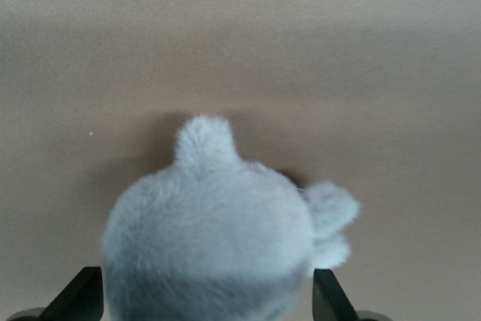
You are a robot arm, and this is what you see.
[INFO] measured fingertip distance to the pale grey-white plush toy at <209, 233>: 5 centimeters
